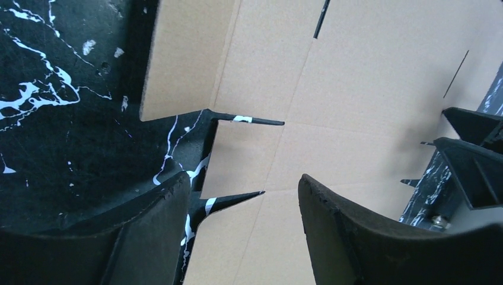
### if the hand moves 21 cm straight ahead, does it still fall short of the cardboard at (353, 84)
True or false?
False

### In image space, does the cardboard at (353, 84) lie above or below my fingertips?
Above

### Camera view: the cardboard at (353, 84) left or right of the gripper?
right

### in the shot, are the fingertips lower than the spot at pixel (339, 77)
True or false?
True

